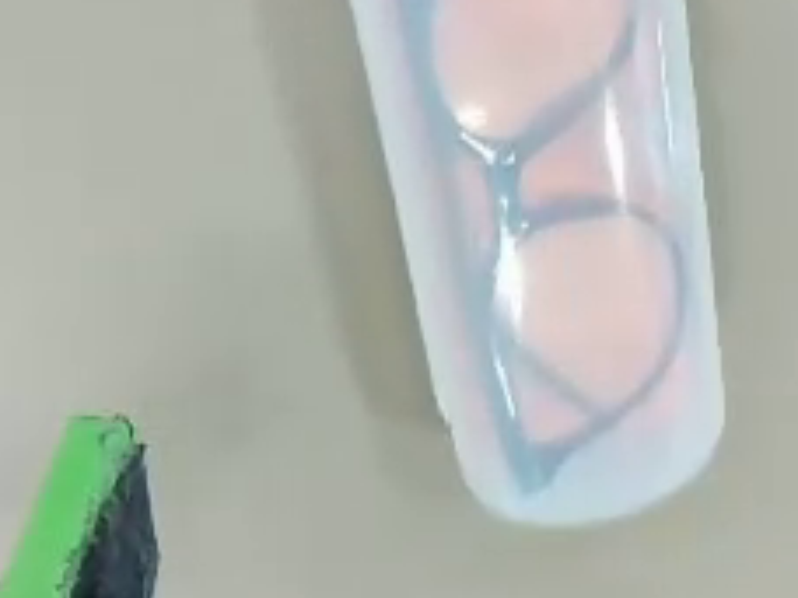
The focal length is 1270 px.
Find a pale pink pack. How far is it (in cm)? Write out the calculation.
Location: (523, 134)
Endpoints: (386, 158), (696, 126)
Size in pixels = sqrt((696 - 386)^2 + (158 - 126)^2) = 312 px
Actual size: about 6.8 cm
Depth = focal length * actual size / size in pixels = 1270 * 6.8 / 312 = 27.7 cm
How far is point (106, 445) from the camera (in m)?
0.126
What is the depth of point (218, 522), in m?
0.290
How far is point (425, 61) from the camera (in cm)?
25.8
